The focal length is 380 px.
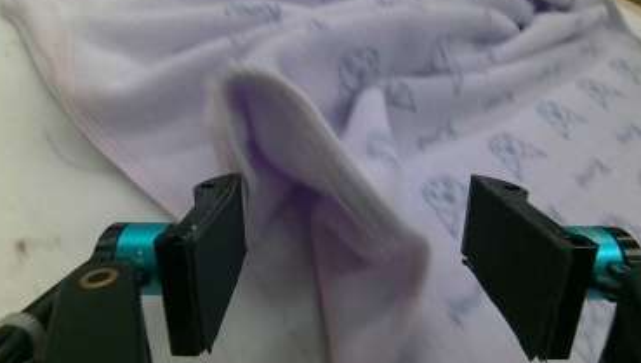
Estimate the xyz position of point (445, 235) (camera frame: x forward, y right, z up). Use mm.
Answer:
(152, 50, -22)

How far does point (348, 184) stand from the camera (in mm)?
98

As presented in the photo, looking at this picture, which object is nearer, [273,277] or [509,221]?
[509,221]

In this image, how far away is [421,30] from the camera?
0.198 meters

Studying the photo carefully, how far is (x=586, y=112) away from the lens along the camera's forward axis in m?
0.230

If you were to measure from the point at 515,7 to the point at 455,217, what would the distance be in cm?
18.6

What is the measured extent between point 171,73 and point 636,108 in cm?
28.0

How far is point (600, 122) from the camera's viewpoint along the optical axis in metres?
0.225

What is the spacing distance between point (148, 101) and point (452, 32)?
165 millimetres

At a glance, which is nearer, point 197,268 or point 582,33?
point 197,268

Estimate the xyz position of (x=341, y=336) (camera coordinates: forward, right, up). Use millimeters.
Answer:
(97, 5, -40)

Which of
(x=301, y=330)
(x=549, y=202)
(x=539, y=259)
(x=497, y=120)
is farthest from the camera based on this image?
(x=497, y=120)

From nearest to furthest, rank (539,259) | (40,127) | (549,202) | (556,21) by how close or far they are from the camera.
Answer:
(539,259), (40,127), (549,202), (556,21)

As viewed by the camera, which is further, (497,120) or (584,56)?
(584,56)

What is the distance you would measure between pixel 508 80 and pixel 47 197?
0.761ft

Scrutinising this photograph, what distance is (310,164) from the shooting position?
104 mm

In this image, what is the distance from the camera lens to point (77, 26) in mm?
178

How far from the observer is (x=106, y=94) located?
14.7cm

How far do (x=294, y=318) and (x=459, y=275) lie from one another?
6.4 centimetres

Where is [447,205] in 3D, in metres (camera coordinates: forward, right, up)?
(0.162, 0.054, -0.010)

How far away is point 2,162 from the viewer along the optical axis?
0.455 ft

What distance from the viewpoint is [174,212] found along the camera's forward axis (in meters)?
0.128

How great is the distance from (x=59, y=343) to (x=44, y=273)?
0.082 metres
